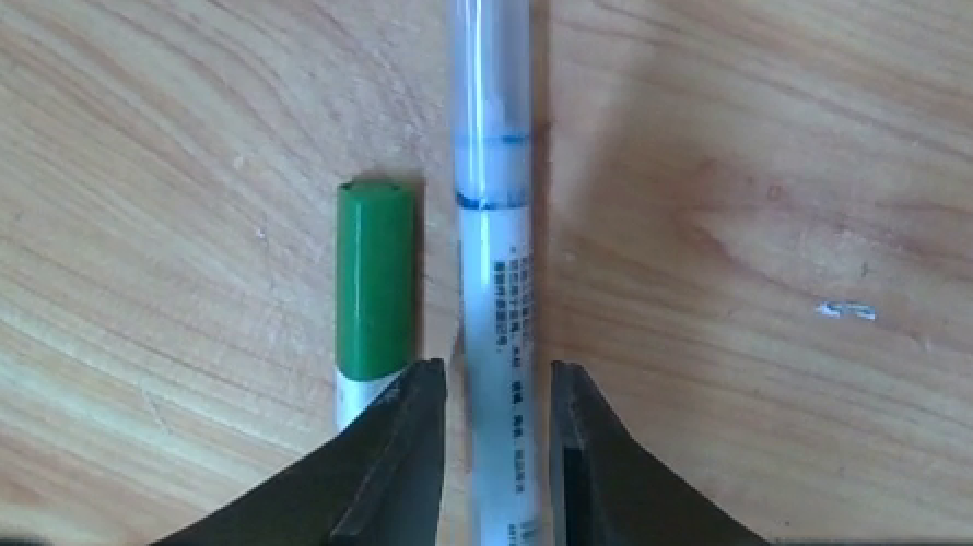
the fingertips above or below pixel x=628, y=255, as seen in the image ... Below.
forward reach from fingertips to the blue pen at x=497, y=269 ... 1.2 cm.
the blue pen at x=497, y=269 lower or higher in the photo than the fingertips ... Higher.
